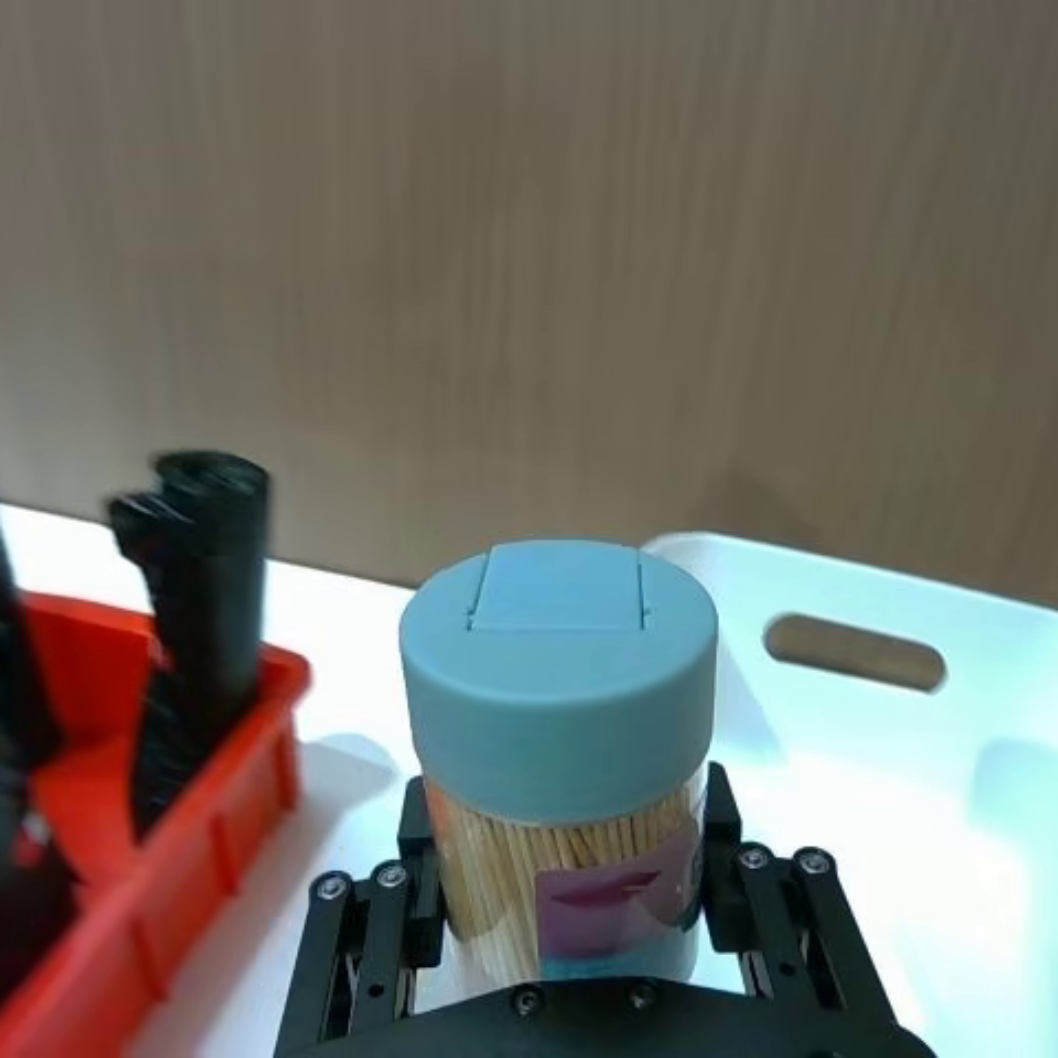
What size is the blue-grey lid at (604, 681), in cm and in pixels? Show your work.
True size ≈ 3.9 cm
Endpoints: (406, 681), (713, 681)
Size in the image = 713 - 406 = 307 px
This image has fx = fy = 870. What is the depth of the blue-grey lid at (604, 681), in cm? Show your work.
Depth = focal length × true size / size in the image = 870 × 3.9 / 307 = 11.1 cm
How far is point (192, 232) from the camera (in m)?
0.472
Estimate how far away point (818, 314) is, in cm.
40.0
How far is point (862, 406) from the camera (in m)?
0.415
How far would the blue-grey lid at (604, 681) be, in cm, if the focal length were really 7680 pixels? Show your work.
Depth = focal length × true size / size in the image = 7680 × 3.9 / 307 = 97.6 cm
